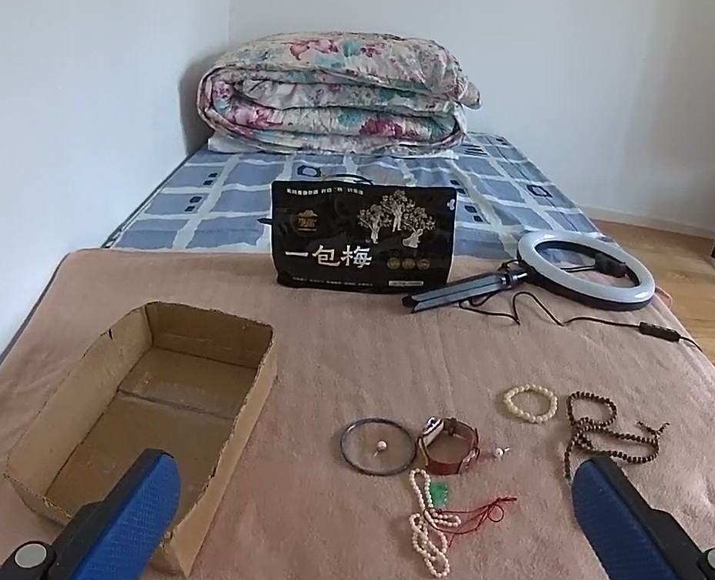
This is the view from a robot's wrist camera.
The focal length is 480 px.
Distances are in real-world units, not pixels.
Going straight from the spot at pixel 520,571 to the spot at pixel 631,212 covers 197.6 centimetres.
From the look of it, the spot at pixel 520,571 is 31.4 centimetres from the camera.
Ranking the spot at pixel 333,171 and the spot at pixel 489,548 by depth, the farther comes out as the spot at pixel 333,171.
